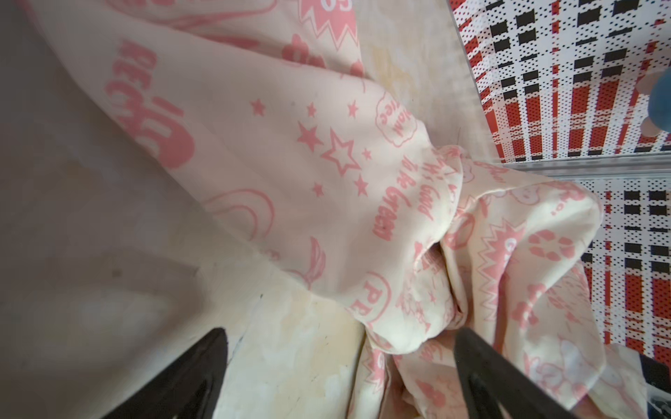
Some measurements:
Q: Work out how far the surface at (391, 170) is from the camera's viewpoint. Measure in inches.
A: approximately 5.8 in
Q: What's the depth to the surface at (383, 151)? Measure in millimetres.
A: approximately 146 mm
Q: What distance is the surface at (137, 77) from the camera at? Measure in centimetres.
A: approximately 7.3 cm
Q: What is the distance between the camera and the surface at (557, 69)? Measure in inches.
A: approximately 15.9 in
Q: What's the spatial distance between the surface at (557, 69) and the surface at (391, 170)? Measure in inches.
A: approximately 18.7 in
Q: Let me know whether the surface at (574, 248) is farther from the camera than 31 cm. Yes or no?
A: no
